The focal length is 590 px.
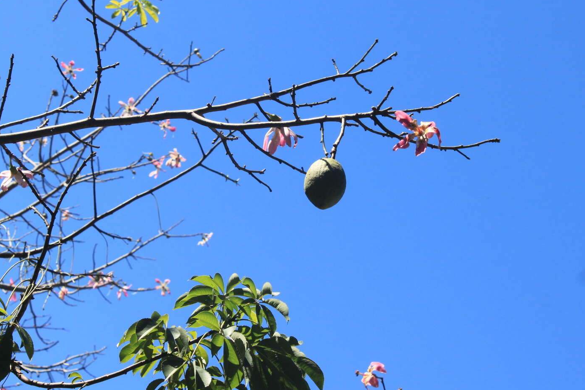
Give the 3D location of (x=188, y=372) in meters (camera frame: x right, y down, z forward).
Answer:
(-0.32, 0.55, 1.84)

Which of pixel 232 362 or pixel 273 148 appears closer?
pixel 232 362

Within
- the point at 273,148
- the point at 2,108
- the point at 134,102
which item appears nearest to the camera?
the point at 2,108

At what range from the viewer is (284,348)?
1.87 m

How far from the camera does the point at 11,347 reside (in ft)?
5.46

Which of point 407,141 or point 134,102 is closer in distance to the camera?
point 407,141

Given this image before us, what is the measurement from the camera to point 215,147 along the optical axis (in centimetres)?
244

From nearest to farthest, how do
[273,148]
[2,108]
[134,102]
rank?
[2,108]
[273,148]
[134,102]

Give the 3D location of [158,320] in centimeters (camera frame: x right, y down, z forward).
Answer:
(-41, 39, 181)

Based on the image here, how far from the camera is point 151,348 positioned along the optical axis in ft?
6.15

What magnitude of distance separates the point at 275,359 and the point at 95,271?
261 cm

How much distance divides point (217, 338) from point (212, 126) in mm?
646

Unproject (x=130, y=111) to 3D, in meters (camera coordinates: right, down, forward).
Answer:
(-1.51, -0.78, 5.38)

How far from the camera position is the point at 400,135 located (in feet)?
5.75

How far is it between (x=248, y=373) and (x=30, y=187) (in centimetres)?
102

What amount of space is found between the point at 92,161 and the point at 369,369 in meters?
2.40

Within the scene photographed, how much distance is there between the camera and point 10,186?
9.00 ft

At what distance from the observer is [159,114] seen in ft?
6.04

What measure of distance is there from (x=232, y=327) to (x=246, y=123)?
0.65 meters

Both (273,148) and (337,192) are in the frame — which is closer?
(337,192)

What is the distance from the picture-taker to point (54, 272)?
2.53 meters

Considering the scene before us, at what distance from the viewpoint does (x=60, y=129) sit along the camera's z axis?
5.95 ft

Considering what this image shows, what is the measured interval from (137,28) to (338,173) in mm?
2245
